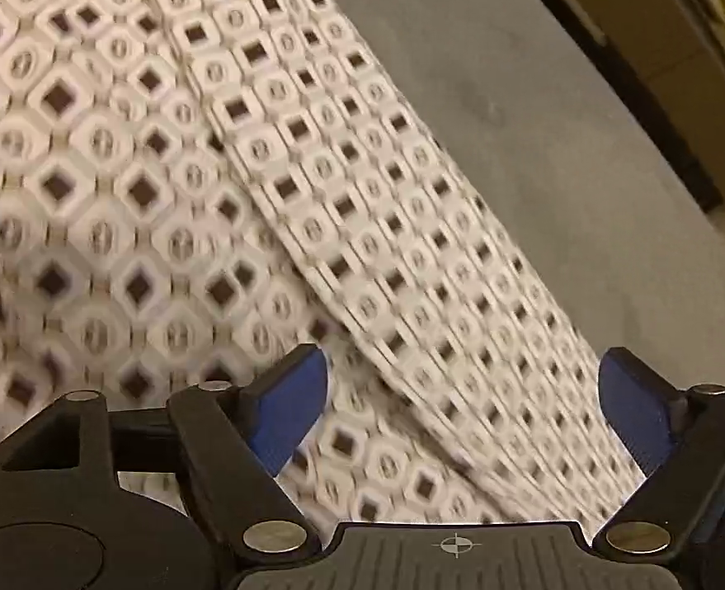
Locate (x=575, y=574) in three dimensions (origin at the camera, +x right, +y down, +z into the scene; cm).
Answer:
(2.1, 3.1, 5.8)

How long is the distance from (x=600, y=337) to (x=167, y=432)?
0.764 feet

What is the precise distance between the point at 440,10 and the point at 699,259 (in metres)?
0.280

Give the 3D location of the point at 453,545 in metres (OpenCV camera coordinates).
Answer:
(0.009, 0.028, 0.064)

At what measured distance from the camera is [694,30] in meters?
1.172

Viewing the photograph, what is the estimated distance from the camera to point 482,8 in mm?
291

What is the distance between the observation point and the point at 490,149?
257mm

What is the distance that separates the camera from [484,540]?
64 millimetres

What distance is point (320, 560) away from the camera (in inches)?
2.51

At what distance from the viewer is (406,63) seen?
233 mm

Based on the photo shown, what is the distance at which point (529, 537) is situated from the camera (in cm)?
6.4

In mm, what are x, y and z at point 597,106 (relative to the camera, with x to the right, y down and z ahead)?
(147, -119, 357)

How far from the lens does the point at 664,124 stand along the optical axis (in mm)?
1425

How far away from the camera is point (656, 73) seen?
1.304 meters

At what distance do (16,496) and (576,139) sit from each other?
12.58 inches
